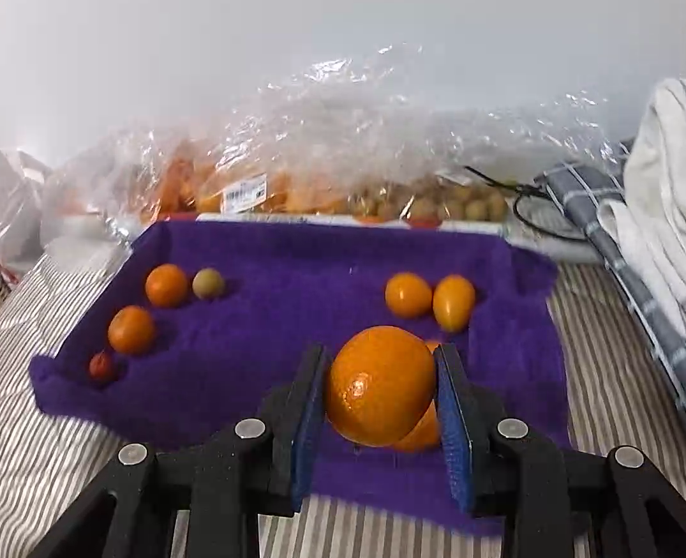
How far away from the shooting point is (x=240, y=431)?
7.9 centimetres

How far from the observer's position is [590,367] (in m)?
0.236

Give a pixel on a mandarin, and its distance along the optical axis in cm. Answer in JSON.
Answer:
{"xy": [167, 285], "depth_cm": 31.3}

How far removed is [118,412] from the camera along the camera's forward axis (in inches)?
8.30

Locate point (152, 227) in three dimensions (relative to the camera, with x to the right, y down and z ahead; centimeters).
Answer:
(-19.5, -4.9, 36.6)

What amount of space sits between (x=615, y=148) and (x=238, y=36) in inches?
17.43

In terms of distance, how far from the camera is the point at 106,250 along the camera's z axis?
1.365 feet

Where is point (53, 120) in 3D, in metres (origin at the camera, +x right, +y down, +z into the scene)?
(-0.504, -0.255, 0.497)

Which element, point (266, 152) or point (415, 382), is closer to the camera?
point (415, 382)

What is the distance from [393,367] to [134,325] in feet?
0.814

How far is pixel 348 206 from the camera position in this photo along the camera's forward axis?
1.269 ft

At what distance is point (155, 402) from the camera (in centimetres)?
25.2

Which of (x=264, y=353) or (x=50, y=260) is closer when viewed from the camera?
(x=264, y=353)

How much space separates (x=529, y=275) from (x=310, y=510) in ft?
0.760

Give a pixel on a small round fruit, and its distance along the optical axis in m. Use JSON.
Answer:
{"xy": [208, 283], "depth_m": 0.318}

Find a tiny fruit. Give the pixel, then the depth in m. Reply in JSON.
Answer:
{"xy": [100, 366], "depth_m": 0.259}

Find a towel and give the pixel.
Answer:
(271, 382)

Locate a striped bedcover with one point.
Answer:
(22, 465)

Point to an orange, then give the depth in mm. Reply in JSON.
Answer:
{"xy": [378, 384], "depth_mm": 100}

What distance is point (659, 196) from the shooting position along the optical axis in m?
0.241

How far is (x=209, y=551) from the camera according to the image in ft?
0.157

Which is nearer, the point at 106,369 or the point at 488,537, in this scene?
the point at 488,537

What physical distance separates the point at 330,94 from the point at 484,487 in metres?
0.394
